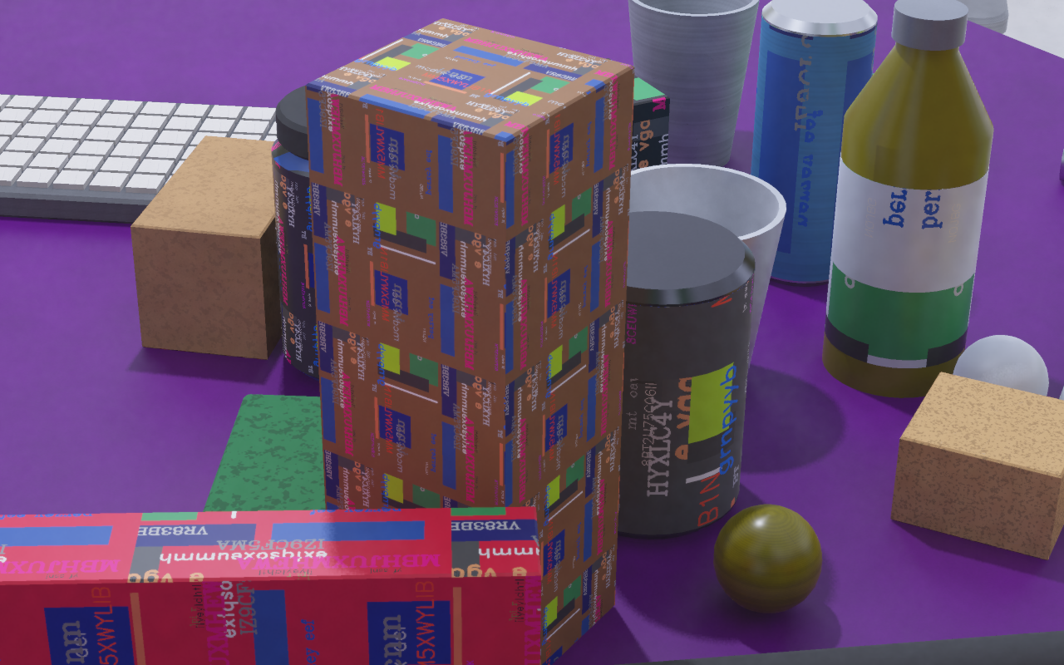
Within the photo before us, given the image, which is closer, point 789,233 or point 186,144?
point 789,233

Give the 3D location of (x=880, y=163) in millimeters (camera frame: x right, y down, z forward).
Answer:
(144, -70, 829)

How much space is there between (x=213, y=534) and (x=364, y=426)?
0.250 feet

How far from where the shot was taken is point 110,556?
1.983 feet

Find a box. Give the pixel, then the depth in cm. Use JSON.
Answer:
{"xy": [984, 465], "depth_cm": 76.3}

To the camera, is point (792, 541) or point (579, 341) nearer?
point (579, 341)

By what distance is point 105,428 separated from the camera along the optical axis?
84.8 centimetres

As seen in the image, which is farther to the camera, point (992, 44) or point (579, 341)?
point (992, 44)

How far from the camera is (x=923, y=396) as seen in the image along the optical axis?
87.7 centimetres

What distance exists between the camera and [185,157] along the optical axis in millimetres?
1052

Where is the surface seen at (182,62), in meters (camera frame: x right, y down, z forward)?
(-0.212, -0.164, 1.215)

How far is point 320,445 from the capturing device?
2.514 feet

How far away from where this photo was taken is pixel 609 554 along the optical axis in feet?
2.381

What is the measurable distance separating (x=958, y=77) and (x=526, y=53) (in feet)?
0.824

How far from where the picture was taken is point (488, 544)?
612mm

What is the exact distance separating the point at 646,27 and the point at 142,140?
275mm

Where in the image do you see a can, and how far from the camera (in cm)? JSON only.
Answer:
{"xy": [808, 120], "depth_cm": 92.1}

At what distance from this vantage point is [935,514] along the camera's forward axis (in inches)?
30.82

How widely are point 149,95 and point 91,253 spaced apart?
20.5 centimetres
